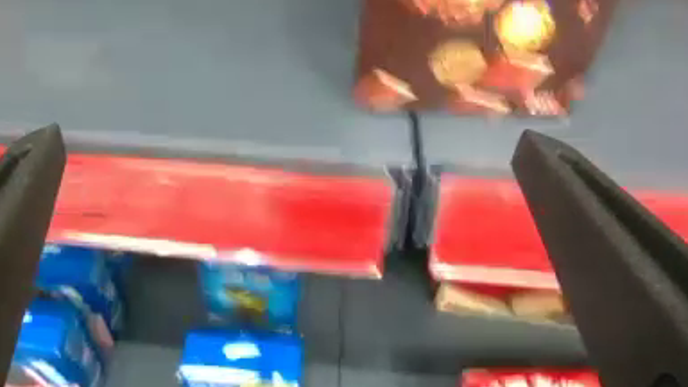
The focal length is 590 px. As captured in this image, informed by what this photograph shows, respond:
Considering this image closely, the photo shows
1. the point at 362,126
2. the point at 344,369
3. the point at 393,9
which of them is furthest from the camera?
the point at 344,369

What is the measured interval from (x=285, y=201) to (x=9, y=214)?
155 millimetres

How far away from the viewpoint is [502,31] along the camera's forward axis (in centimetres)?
22.1

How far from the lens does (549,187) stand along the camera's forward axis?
117 millimetres

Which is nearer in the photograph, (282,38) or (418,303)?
(282,38)

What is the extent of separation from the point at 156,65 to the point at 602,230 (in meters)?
0.222

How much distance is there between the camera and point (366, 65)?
235mm

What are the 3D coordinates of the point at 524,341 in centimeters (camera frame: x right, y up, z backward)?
(18.1, -15.2, -64.5)

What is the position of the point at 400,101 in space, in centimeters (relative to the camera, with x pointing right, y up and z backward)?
(2.3, 3.9, -24.9)

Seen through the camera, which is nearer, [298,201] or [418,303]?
[298,201]

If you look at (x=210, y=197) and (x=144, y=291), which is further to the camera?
(x=144, y=291)

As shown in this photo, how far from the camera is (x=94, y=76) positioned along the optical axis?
0.260 metres

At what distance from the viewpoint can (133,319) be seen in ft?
2.003

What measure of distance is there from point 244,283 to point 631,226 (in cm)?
47.7

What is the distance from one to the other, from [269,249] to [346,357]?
394 millimetres

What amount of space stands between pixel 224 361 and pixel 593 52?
35.4cm

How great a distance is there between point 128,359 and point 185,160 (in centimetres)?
42.2

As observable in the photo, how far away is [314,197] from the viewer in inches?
9.37

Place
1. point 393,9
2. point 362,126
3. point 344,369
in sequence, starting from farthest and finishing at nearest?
point 344,369 → point 362,126 → point 393,9

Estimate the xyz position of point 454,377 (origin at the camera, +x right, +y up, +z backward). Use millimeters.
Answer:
(106, -183, -615)

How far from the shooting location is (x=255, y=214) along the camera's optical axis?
243 millimetres

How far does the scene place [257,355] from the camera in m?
0.469

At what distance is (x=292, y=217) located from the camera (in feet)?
0.799
